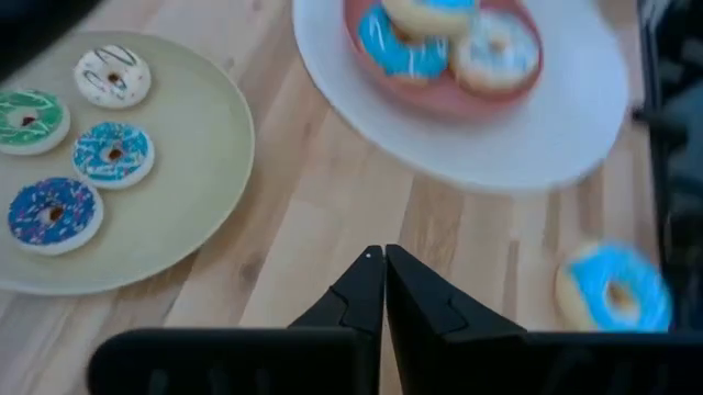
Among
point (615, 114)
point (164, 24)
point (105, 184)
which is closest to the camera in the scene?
point (105, 184)

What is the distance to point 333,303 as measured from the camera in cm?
6.8

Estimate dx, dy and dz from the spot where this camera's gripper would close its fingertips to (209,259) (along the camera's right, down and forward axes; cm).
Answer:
(-10.9, 2.1, 13.2)

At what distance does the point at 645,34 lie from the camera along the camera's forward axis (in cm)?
44.3

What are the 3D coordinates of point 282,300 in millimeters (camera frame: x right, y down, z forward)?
(-48, 67, 241)

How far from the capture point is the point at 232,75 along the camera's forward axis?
30.3 cm

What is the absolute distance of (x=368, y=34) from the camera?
0.979ft

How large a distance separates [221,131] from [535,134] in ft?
0.929

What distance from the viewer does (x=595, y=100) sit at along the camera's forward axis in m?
0.374

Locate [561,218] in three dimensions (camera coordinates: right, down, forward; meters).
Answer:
(0.182, 0.016, 0.310)

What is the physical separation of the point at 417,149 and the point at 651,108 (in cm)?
28.9

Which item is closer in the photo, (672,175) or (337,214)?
(337,214)

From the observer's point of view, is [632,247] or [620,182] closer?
[632,247]

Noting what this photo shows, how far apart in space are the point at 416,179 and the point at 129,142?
21.5 cm

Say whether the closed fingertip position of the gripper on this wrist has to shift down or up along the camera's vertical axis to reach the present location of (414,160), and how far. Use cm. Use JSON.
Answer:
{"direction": "up", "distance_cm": 5.3}

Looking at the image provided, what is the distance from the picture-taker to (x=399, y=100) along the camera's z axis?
0.321 meters

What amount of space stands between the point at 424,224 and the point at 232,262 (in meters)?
0.147

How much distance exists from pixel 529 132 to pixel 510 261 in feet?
0.440

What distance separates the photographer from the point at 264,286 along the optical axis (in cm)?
24.2

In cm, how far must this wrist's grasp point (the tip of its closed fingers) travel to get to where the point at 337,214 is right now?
16.5

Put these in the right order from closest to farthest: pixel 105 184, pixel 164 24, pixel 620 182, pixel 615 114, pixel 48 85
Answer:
pixel 105 184, pixel 48 85, pixel 164 24, pixel 620 182, pixel 615 114

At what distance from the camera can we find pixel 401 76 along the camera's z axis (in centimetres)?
29.9

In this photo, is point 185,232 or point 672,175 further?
point 672,175

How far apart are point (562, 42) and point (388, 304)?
43.9 centimetres

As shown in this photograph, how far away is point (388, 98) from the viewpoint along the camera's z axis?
1.052 ft

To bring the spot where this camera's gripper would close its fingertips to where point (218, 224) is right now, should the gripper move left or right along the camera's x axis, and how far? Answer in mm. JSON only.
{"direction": "left", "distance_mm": 97}

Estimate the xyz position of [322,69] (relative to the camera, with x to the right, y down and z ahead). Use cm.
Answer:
(-2.9, -11.8, 32.0)
